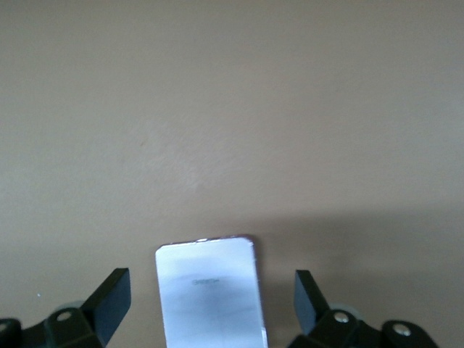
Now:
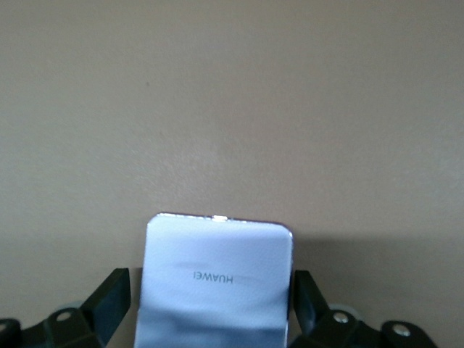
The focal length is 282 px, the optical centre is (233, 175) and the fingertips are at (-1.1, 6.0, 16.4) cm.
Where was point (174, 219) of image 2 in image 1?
[172, 248]
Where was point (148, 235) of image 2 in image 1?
[157, 262]
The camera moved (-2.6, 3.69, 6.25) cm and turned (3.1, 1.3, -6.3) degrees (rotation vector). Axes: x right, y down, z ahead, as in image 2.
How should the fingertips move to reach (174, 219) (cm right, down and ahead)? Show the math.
Match in image 1: (172, 248)
Lens distortion: small
Corrected for the turn = (172, 248) rotated by (-3.1, -1.3, 6.3) degrees = (156, 257)
Shift in y = 257 - 219 = 38 px
Pixels from centre = 257 - 175 = 82 px
Depth = (focal length * move down - pixels from centre * move ahead) / shift = (282 * 3.69 - 82 * 6.25) / 38 = (1040.58 - 512.5) / 38 = 528.08 / 38 = 13.9 cm
Right of the camera = (x - centre x) * depth / focal length = (174 - 233) * 13.9 / 282 = -2.9 cm
Down from the camera = (y - centre y) * depth / focal length = (219 - 175) * 13.9 / 282 = 2.2 cm
Offset = (right, down, depth) - fingertips = (-2.9, 2.2, 13.9) - (-1.1, 6.0, 16.4) = (-1.8, -3.8, -2.5) cm
Between the fingers? no
